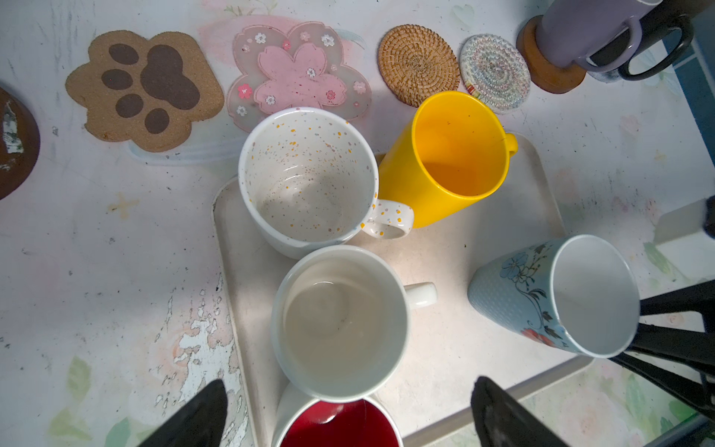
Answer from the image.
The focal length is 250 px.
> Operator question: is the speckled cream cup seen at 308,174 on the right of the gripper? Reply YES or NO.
NO
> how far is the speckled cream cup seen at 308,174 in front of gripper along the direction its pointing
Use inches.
7.4 inches
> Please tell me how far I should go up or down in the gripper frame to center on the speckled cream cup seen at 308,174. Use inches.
up by 1.1 inches
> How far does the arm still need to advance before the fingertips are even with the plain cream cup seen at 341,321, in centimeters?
11.5 centimeters
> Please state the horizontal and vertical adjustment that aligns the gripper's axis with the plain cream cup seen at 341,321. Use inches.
left by 0.3 inches and down by 3.3 inches
